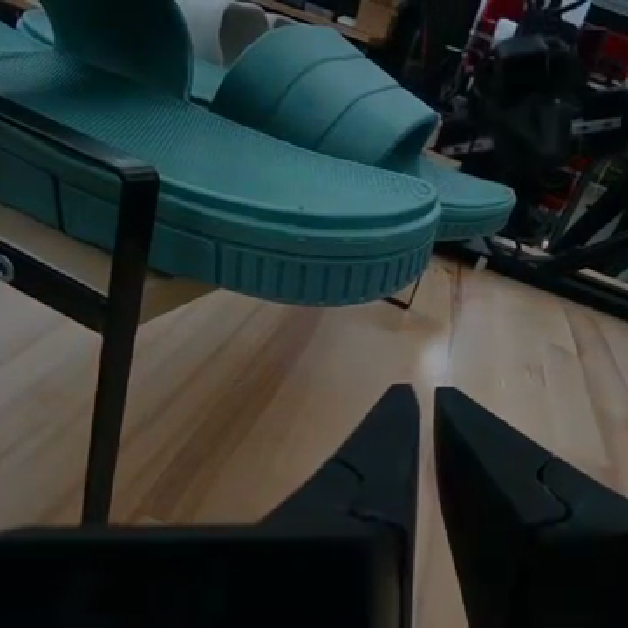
Compute the x-y correction (gripper frame, no approach) needed to point the gripper at the teal slide at <302, 89>. Use a full sentence. Answer: The sideways and vertical offset from the gripper's axis to the teal slide at <302, 89> is 42 millimeters left and 65 millimeters up.
How far does the hand have to reach forward to get level with the teal slide at <302, 89>? Use a full sentence. Answer: Only counting the approach direction, the teal slide at <302, 89> is forward of the fingertip plane by 171 millimeters.
